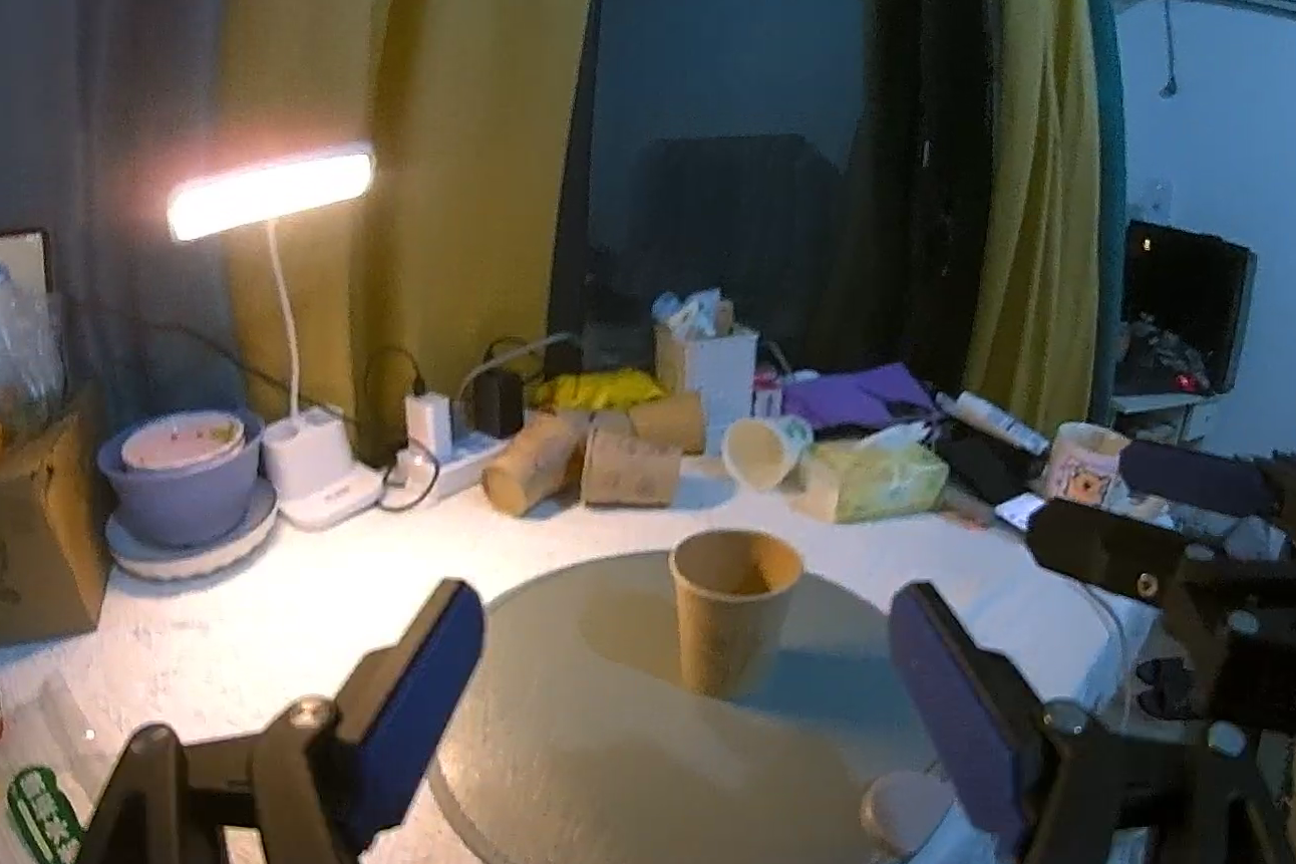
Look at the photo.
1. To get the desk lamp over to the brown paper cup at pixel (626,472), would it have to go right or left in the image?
right
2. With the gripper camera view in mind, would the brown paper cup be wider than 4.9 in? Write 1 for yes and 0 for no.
0
